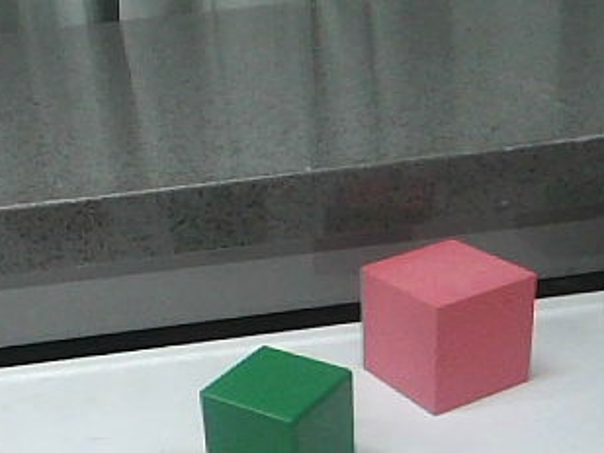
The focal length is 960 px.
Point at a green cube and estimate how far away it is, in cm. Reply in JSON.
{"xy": [276, 412], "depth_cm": 39.4}
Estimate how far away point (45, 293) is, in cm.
54.8
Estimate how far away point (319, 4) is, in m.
1.056
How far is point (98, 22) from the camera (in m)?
1.111
